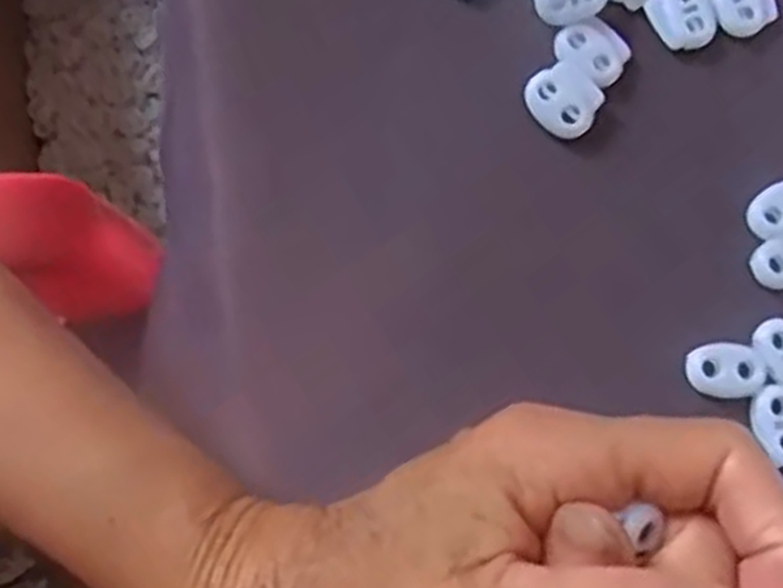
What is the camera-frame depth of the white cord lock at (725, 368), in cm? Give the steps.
Edges: (684, 373), (766, 373)
Real size across the view: about 2.3 cm
Size in the image = 766 - 684 = 82 px
Focal length: about 940 px
Depth = focal length * real size / size in the image = 940 * 2.3 / 82 = 26.4 cm
